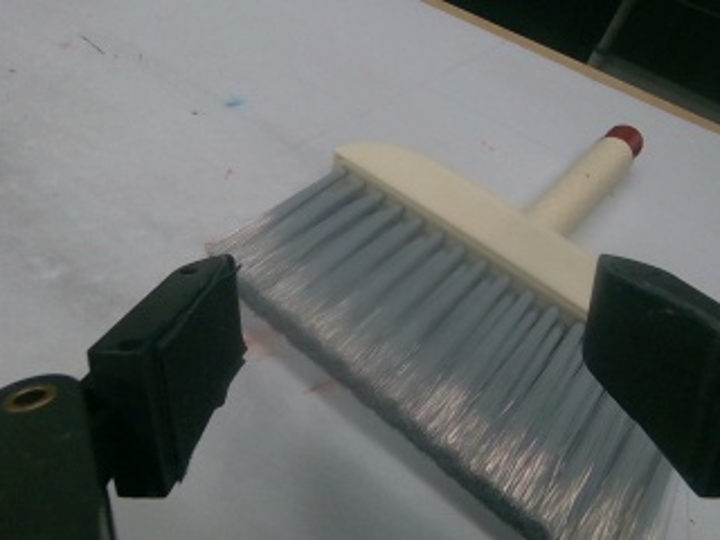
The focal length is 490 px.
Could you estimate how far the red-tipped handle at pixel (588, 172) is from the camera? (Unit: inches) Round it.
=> Around 10 in.
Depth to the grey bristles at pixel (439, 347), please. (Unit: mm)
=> About 151 mm.
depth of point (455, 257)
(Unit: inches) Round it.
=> It's roughly 7 in from the lens.
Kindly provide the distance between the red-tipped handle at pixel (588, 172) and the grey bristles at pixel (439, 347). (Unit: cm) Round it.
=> Around 15 cm.
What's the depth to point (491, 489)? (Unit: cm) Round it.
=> Point (491, 489) sits about 13 cm away.
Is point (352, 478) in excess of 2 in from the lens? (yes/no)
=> yes
